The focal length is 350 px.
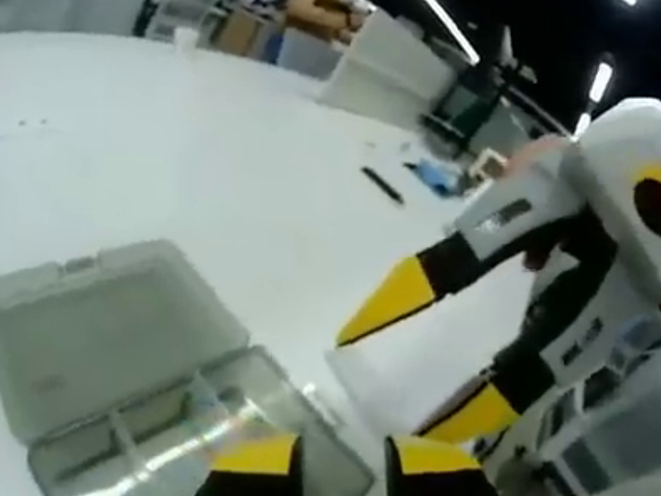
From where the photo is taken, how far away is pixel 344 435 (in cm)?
24.7

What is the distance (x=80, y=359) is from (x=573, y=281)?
27.1 centimetres

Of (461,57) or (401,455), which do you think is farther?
(461,57)

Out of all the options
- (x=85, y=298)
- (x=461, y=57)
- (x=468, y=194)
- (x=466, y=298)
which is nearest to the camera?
(x=85, y=298)

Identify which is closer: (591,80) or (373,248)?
(373,248)

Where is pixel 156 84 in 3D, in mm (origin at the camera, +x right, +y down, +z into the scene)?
(-333, -323, 573)

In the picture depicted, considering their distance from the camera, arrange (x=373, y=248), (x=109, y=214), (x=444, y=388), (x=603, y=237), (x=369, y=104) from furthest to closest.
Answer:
(x=369, y=104), (x=373, y=248), (x=444, y=388), (x=109, y=214), (x=603, y=237)

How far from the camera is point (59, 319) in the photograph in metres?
0.179

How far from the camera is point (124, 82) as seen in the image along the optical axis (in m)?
0.518

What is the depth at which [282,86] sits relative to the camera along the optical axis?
1.020 m

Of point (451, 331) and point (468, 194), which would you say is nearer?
point (451, 331)

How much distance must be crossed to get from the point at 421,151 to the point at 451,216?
1.853 ft

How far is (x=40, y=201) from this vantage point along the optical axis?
0.250 m

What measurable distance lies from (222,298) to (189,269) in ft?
0.158

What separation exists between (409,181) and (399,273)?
0.784 m

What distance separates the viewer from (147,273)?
24.9cm

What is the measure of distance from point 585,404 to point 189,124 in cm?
146.5

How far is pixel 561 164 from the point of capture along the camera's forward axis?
0.129 m

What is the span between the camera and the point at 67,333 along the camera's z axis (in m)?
0.176

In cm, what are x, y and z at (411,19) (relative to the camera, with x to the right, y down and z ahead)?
(113.8, -338.1, 431.7)

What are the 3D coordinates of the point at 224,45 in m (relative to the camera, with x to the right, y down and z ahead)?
(-1.143, -2.217, 3.287)

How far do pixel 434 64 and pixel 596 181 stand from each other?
146.9 centimetres

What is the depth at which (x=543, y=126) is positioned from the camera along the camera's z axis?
4261 millimetres
